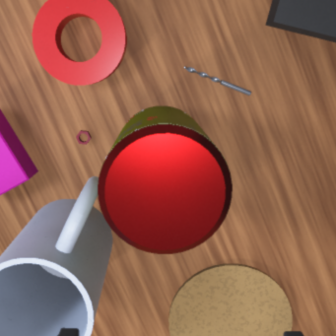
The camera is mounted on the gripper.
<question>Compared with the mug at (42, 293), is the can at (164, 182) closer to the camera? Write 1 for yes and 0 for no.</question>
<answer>1</answer>
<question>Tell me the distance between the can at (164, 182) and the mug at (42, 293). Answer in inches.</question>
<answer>Approx. 6 inches</answer>
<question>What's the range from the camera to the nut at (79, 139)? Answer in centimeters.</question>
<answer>Approx. 32 centimeters</answer>
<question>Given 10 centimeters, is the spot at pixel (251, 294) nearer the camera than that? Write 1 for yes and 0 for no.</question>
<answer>0</answer>
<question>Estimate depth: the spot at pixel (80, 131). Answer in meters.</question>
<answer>Approx. 0.32 meters</answer>
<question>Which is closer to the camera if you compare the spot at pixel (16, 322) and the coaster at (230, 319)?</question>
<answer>The spot at pixel (16, 322)</answer>
